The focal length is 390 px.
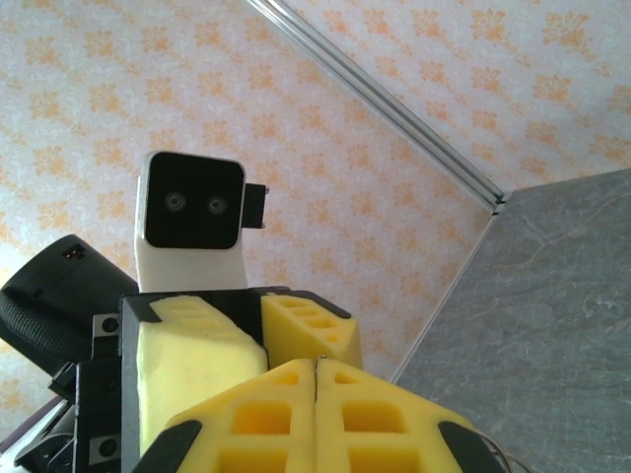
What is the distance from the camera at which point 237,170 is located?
0.178m

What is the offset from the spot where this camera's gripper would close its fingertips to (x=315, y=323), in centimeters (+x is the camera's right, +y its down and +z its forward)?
(-0.2, -0.4, 4.0)

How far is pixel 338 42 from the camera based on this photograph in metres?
0.729

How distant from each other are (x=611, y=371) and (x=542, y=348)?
88 millimetres

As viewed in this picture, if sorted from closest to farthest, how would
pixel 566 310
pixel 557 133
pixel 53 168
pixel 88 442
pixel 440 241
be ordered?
1. pixel 88 442
2. pixel 566 310
3. pixel 557 133
4. pixel 53 168
5. pixel 440 241

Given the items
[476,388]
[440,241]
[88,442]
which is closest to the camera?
[88,442]

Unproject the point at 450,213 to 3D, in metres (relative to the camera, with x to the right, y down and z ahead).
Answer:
(0.280, -0.043, 0.825)

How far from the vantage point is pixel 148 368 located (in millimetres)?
100

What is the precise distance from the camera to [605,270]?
0.467 m

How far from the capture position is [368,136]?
785mm

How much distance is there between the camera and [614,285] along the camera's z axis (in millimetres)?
444

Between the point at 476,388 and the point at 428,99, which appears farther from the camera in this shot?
the point at 428,99

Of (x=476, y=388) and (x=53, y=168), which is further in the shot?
(x=53, y=168)

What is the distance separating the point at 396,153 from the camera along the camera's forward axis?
0.799 meters

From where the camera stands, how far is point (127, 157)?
0.683 m

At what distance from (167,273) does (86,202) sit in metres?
0.608

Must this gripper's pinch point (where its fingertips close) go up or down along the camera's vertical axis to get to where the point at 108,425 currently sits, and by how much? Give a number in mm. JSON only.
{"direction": "down", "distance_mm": 39}

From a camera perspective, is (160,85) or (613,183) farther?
(160,85)

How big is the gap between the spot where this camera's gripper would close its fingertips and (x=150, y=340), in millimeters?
47

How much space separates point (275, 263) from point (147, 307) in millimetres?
616

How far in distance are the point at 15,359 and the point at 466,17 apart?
34.31 inches

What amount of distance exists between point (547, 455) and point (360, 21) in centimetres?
65.7

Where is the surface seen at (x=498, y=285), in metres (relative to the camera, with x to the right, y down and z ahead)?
(0.288, 0.084, 0.618)

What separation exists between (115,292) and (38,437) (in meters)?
0.115

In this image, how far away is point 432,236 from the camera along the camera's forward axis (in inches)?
32.07

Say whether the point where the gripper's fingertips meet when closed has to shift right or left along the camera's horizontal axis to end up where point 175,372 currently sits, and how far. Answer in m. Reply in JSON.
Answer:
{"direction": "left", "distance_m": 0.037}

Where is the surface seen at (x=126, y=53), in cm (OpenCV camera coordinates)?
(-34.6, -32.2, 68.5)
